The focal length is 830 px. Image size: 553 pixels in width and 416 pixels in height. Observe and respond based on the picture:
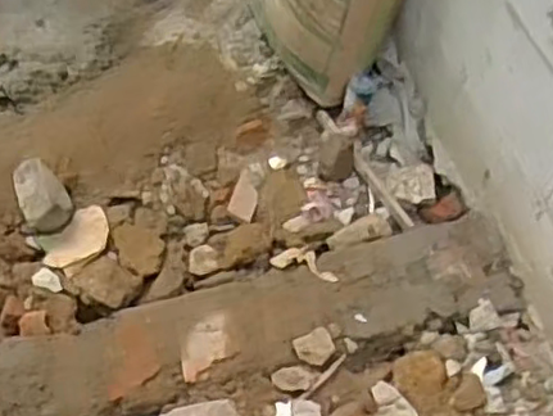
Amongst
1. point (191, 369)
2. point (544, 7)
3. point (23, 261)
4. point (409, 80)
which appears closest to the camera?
point (544, 7)

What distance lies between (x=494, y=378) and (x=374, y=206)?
0.413 metres

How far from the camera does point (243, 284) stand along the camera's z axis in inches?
59.11

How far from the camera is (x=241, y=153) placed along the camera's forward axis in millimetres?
1709

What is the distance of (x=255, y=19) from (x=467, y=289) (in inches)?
28.63

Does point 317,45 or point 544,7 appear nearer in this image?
point 544,7

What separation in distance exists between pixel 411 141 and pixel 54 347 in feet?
2.677

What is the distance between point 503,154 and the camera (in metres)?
1.473

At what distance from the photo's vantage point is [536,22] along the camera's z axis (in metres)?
1.263

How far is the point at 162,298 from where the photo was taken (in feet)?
4.881

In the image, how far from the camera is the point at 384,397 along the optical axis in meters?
1.413

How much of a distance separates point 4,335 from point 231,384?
0.421 metres

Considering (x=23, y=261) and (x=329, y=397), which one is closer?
(x=329, y=397)

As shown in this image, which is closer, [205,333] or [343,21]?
[205,333]

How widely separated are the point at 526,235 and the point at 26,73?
119.5cm

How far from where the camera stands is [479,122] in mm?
1524

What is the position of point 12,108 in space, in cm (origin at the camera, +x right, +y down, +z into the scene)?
(-58.5, -22.1, 180.1)

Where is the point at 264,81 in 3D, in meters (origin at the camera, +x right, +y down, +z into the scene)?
(-0.026, -0.268, 1.775)

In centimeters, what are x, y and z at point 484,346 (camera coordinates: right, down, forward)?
(35.9, 24.0, 146.6)

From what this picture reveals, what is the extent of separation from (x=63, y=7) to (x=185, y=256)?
962 millimetres

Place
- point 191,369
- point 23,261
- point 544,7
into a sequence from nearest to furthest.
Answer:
point 544,7
point 191,369
point 23,261

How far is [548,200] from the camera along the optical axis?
1.367 meters

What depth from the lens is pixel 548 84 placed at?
128.3 cm
